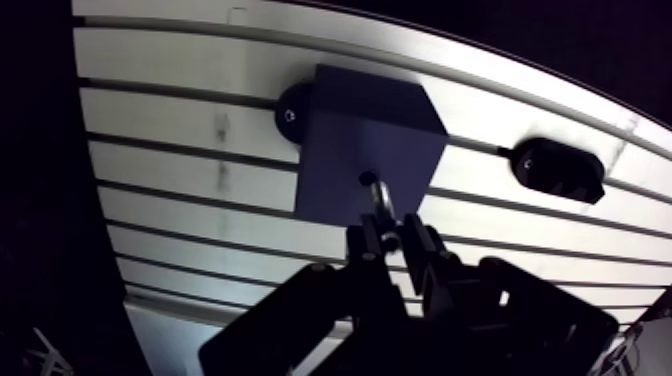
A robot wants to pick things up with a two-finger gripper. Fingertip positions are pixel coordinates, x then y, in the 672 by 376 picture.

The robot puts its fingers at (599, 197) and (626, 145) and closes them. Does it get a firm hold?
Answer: No

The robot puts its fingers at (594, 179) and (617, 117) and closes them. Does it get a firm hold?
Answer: No

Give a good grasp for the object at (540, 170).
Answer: [[564, 204], [568, 126]]

